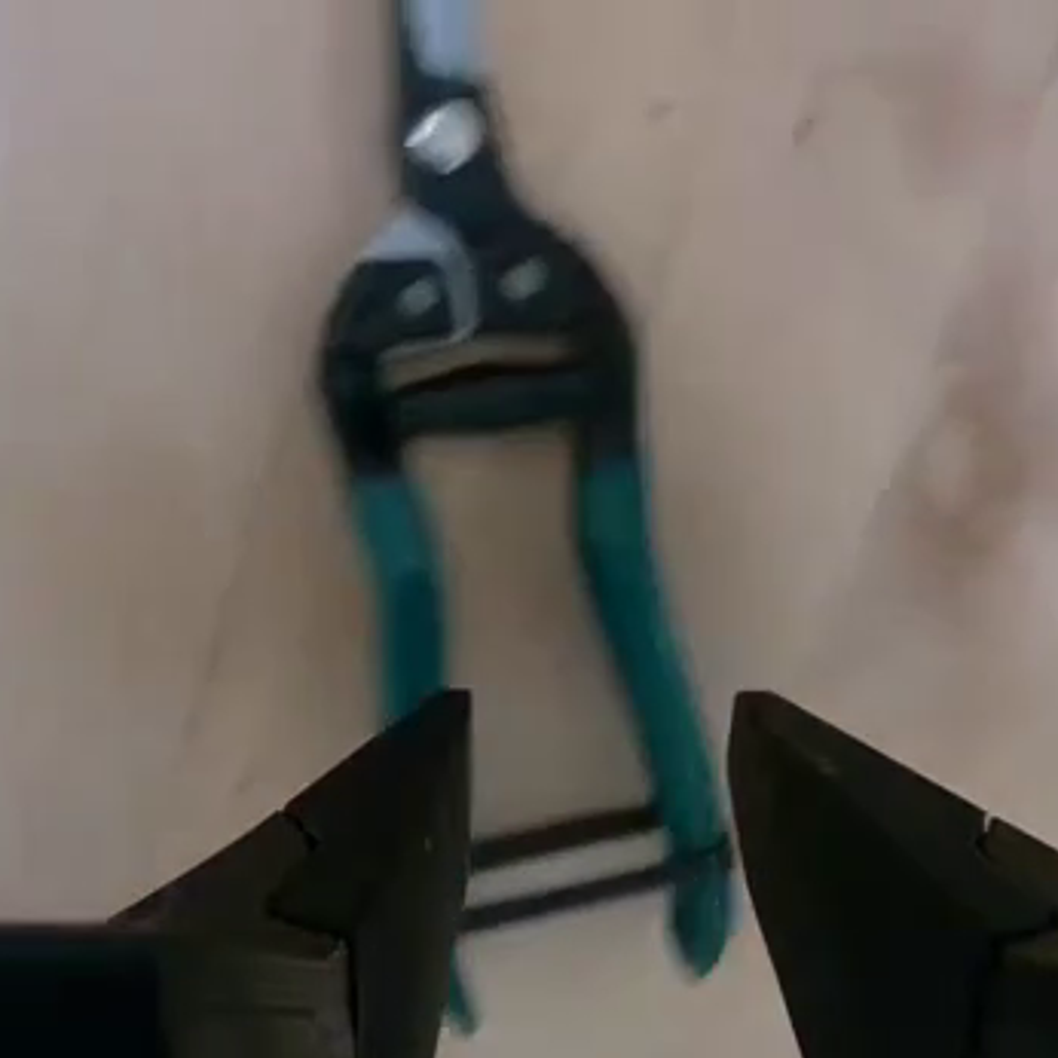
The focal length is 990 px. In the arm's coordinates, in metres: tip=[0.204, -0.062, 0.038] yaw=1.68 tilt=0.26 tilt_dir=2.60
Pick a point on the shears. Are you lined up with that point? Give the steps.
Shears: pixel (613, 545)
Going straight down, the gripper lands at: (516, 627)
Error right in the image ≈ 0.015 m
Error up in the image ≈ 0.014 m
Image right, in the arm's axes = (cos(yaw), sin(yaw)) = (cos(1.68), sin(1.68)) = (-0.109, 0.994)
Image up, in the arm's axes = (-sin(yaw), cos(yaw)) = (-0.994, -0.109)
Move = error right × image right + error up × image up = 0.015 × (-0.109, 0.994) + 0.014 × (-0.994, -0.109) = (-0.016, 0.013) m
Goal = tip + move = (0.204, -0.062) + (-0.016, 0.013) = (0.188, -0.049) m
Distance to move = √((-0.016)² + 0.013²) = 0.021 m
Lined up (within 0.02 m)? 0.021 ≥ 0.02, so no
